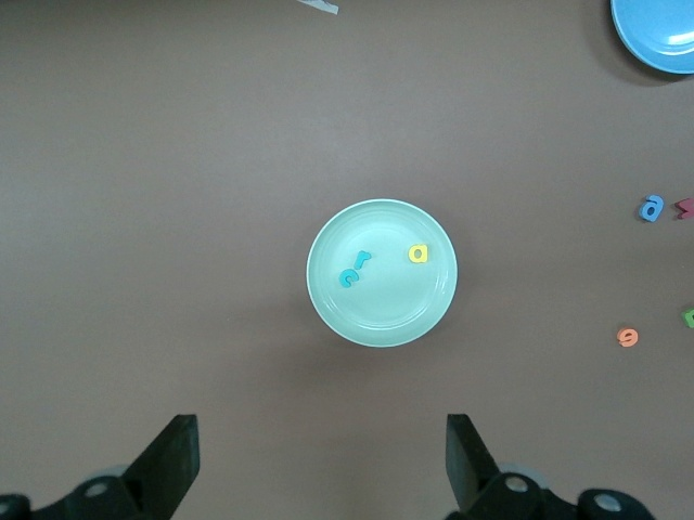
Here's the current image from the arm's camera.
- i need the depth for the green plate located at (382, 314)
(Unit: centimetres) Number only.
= 57.8
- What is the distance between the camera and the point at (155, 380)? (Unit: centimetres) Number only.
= 59.5
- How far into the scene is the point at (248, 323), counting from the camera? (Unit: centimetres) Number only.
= 58.5
